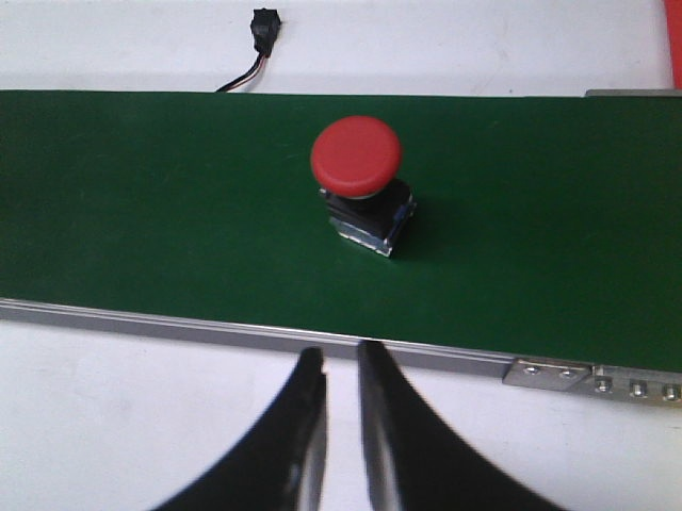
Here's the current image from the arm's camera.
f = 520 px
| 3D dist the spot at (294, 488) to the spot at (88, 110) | 341 millimetres |
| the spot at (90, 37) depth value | 473 millimetres |
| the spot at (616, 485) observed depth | 274 millimetres |
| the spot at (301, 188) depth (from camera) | 297 millimetres |
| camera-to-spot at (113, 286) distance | 293 millimetres |
